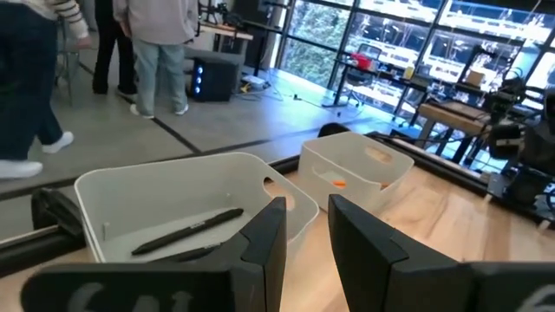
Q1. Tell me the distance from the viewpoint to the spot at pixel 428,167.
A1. ~0.72 m

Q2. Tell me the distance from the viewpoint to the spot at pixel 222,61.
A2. ~3.35 m

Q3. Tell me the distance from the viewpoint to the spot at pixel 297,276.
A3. ~0.30 m

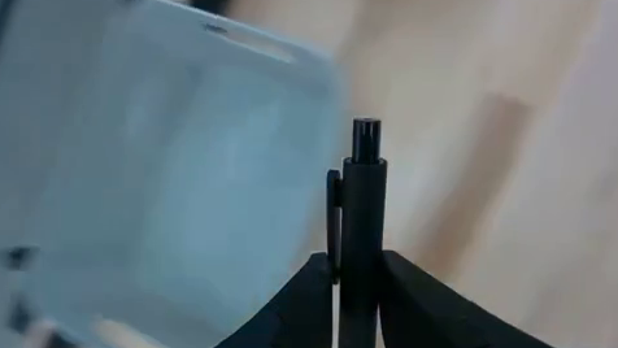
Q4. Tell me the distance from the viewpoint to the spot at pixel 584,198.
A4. ~0.24 m

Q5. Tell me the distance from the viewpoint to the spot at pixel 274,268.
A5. ~0.29 m

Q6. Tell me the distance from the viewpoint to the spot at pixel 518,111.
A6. ~0.26 m

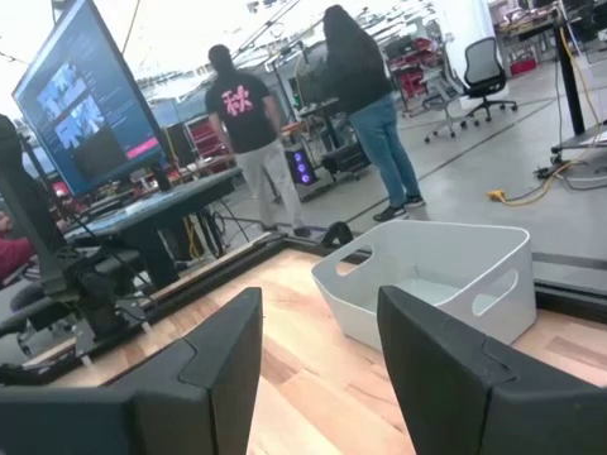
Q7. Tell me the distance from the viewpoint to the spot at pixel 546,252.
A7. ~2.15 m

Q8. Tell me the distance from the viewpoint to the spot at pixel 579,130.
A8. ~3.34 m

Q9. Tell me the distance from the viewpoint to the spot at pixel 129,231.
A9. ~1.08 m

